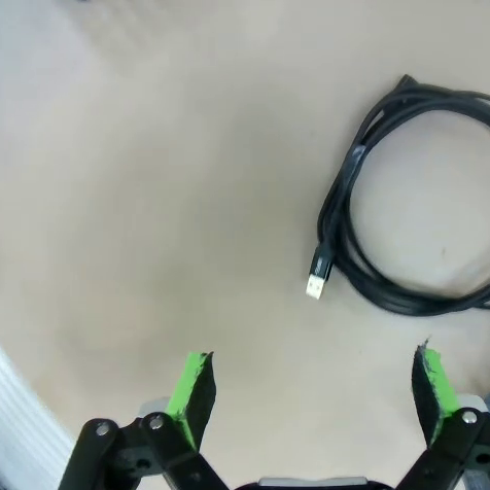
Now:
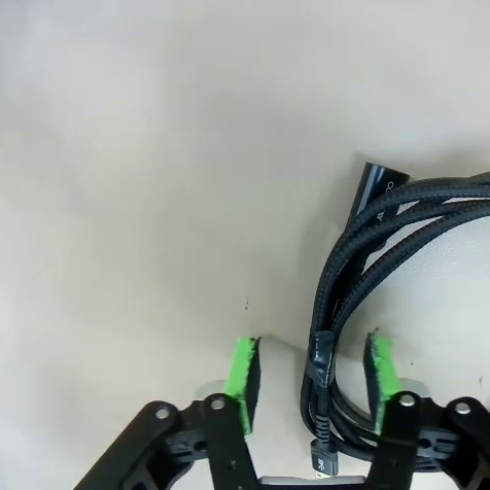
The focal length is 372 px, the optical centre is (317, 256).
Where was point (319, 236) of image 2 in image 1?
[368, 107]
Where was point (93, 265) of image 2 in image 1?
[227, 83]
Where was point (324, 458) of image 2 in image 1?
[324, 256]
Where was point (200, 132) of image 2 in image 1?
[325, 38]
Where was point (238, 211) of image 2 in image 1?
[330, 81]
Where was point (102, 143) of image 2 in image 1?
[269, 24]
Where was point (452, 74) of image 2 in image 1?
[456, 56]
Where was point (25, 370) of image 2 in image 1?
[114, 147]
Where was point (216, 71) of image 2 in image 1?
[343, 16]
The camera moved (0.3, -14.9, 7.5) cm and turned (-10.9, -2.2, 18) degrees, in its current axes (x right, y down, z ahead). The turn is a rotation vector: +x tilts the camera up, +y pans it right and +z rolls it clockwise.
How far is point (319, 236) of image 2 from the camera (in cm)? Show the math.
Match in image 1: (368, 107)
Lens distortion: too large to triangulate
Depth ≈ 14.7 cm
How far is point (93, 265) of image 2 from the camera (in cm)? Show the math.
Match in image 1: (227, 83)
Lens distortion: too large to triangulate
Depth ≈ 14.8 cm
